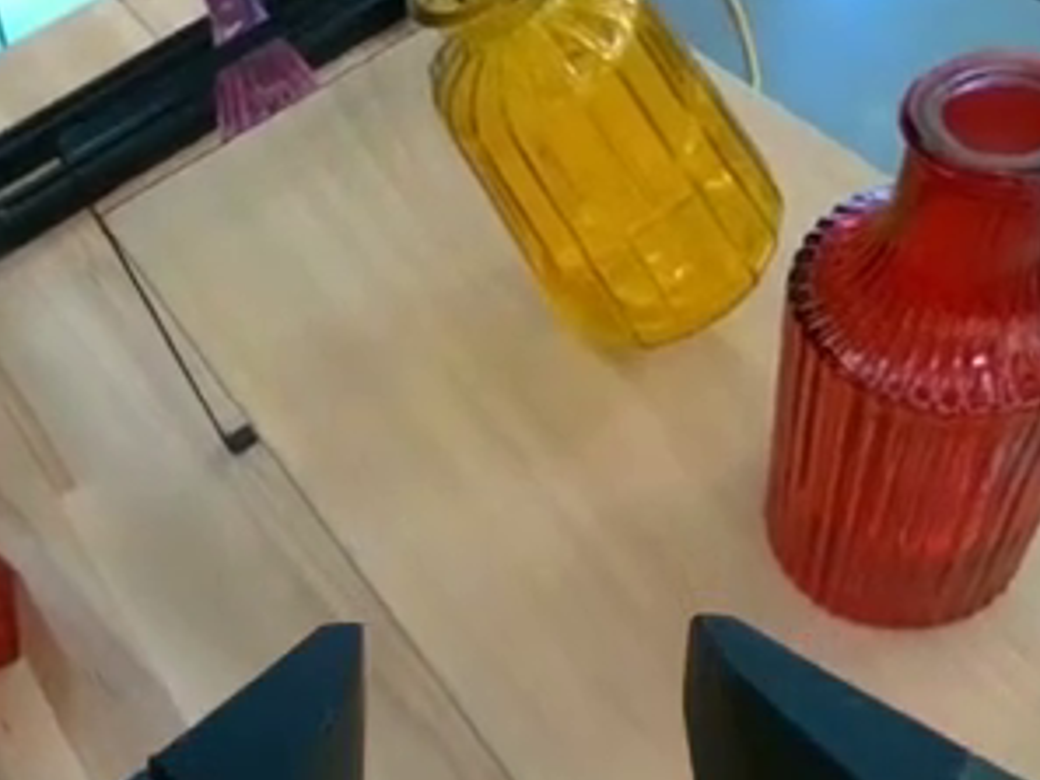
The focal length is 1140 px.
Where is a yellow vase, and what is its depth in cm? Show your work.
Pixel: (597, 134)
Endpoints: (486, 185), (694, 62)
Apparent size = √((694 − 486)² + (185 − 62)²) = 242 px
Real size ≈ 5.7 cm
Depth = focal length × real size / apparent size = 1140 × 5.7 / 242 = 26.9 cm
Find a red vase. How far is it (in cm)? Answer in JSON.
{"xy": [964, 302], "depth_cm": 19.2}
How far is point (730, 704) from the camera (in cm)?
9.1
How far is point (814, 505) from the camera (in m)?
0.245
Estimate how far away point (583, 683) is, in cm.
27.0
